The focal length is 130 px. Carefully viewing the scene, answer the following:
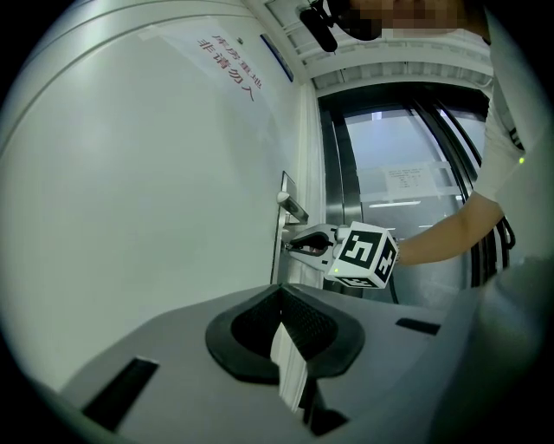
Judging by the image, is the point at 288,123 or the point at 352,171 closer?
the point at 288,123

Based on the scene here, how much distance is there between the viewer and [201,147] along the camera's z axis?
0.149 meters

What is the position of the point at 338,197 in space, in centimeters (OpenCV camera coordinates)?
(36.7, -14.0, 74.2)

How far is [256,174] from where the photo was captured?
0.814 feet

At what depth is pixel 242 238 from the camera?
21.0 centimetres

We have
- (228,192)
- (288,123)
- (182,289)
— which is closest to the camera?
(182,289)

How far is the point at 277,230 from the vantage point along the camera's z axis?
29.9 cm

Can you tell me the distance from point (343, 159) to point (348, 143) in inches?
6.42

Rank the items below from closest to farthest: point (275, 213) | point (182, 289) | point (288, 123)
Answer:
point (182, 289) → point (275, 213) → point (288, 123)

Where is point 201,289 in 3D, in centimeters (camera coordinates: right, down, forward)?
(-9.6, 8.7, 14.1)

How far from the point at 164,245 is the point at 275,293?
122mm

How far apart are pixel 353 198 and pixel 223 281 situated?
0.792 m

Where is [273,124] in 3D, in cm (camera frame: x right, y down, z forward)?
(-0.9, -26.4, 31.3)

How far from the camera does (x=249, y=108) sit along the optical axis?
230mm

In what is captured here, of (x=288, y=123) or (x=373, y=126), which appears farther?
(x=373, y=126)

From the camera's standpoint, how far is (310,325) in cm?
6.9

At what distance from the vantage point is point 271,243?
278mm

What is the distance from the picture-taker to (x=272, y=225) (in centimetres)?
28.6

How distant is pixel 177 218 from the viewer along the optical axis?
4.91 inches

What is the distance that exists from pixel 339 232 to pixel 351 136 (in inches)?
40.06

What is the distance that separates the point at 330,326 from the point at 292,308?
0.120 ft

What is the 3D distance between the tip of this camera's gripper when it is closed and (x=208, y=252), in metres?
0.108

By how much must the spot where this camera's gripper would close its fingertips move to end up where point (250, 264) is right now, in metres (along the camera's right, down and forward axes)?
(-0.055, 0.023, 0.111)

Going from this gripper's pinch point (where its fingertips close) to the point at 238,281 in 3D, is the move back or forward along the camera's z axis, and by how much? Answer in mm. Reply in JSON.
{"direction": "forward", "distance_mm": 84}

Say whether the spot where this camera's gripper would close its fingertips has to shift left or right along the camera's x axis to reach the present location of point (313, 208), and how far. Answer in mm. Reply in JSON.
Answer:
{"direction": "right", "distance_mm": 113}

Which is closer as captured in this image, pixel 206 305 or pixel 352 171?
pixel 206 305

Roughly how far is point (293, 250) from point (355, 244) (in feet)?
0.441
